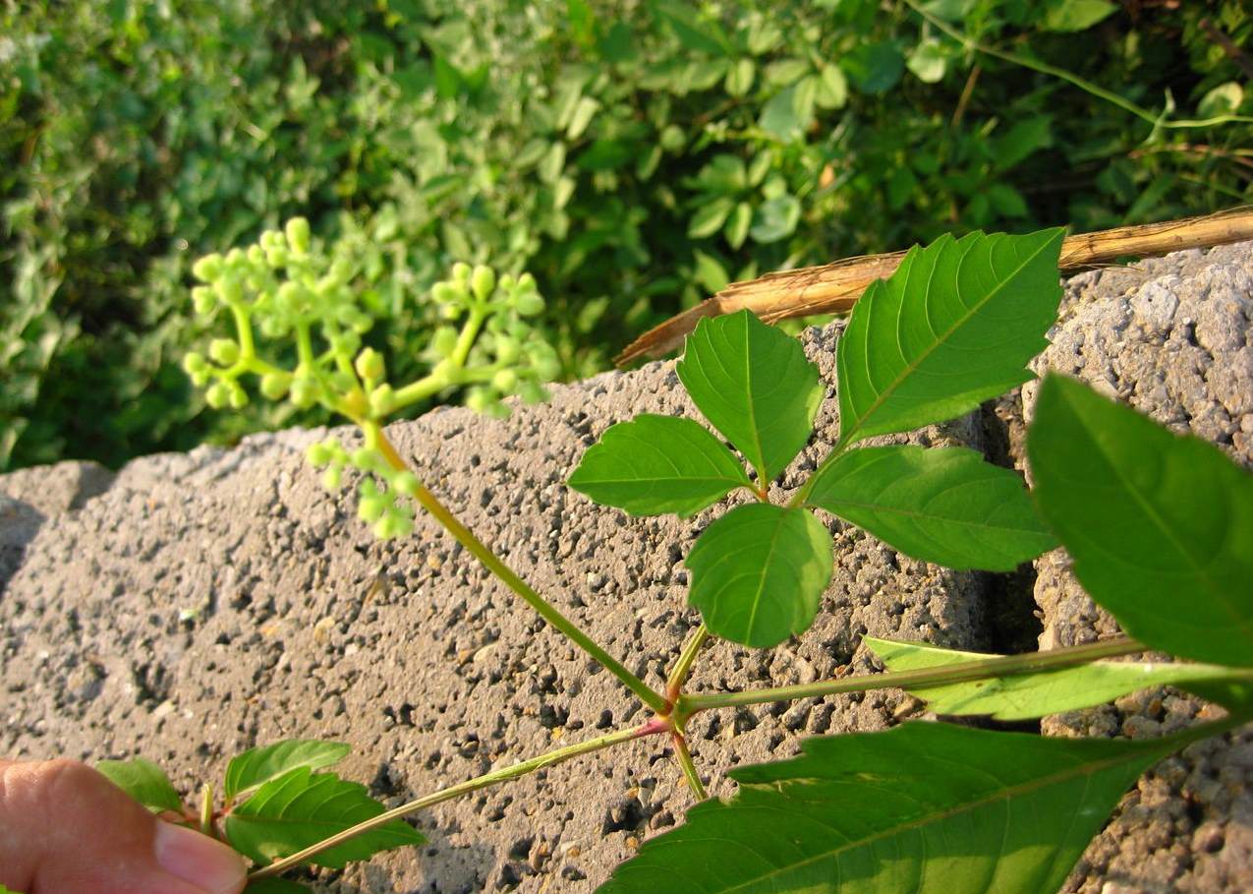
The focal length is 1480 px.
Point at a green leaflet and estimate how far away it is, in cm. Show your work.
Location: (1037, 686)
Edge pixels: (864, 641), (1239, 679)
Size in the image = √((1239 − 864)² + (679 − 641)²) = 377 px
Physical size ≈ 4.6 cm
Distance from the camera = focal length × physical size / size in the image = 1480 × 4.6 / 377 = 18.1 cm
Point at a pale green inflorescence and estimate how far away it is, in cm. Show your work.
Location: (349, 364)
Edge pixels: (199, 311), (551, 379)
Size in the image = √((551 − 199)² + (379 − 311)²) = 359 px
Physical size ≈ 4.3 cm
Distance from the camera = focal length × physical size / size in the image = 1480 × 4.3 / 359 = 17.7 cm
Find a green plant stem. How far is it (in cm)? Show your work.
Location: (916, 679)
Edge pixels: (675, 708), (1142, 648)
Size in the image = √((1142 − 675)² + (708 − 648)²) = 471 px
Physical size ≈ 6.0 cm
Distance from the camera = focal length × physical size / size in the image = 1480 × 6.0 / 471 = 18.9 cm
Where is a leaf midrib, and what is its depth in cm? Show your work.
Location: (934, 347)
Edge pixels: (836, 447), (1052, 240)
Size in the image = √((1052 − 836)² + (447 − 240)²) = 299 px
Physical size ≈ 3.9 cm
Distance from the camera = focal length × physical size / size in the image = 1480 × 3.9 / 299 = 19.3 cm
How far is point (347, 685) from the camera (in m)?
0.26
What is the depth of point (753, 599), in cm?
18.0
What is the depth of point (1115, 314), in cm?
22.4
